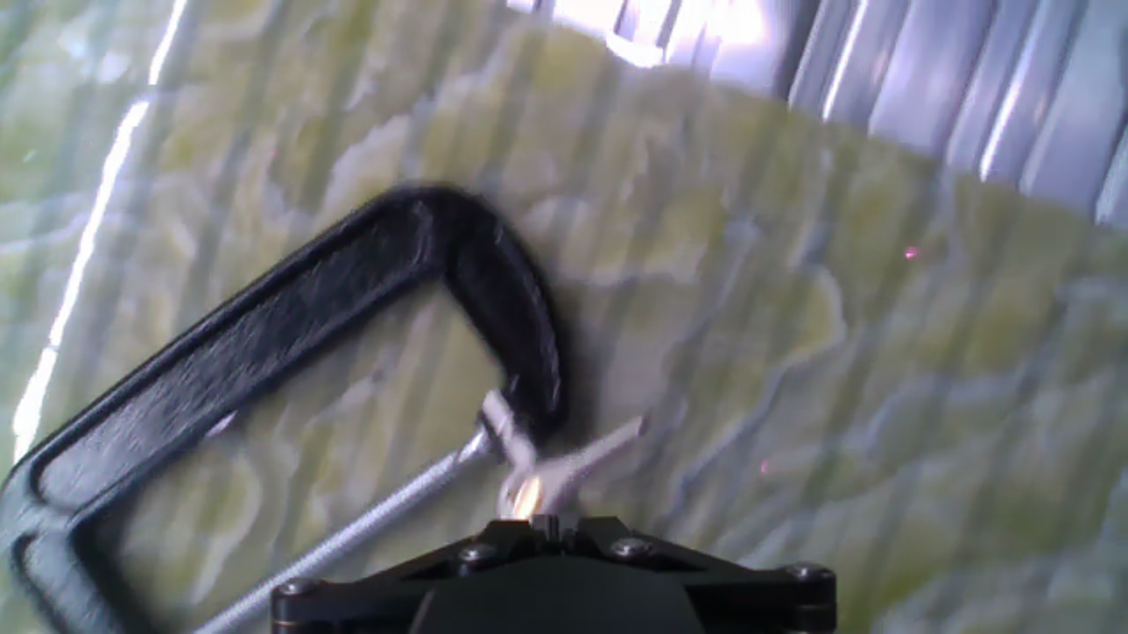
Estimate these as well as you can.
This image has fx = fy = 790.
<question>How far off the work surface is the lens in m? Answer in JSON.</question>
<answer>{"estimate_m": 0.390}</answer>
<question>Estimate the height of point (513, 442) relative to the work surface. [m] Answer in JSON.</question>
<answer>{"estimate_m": 0.025}</answer>
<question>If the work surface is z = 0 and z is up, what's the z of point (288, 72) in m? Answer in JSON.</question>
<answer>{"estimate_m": 0.000}</answer>
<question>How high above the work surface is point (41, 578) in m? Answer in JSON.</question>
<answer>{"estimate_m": 0.016}</answer>
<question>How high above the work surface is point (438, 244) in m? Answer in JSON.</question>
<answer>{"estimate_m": 0.016}</answer>
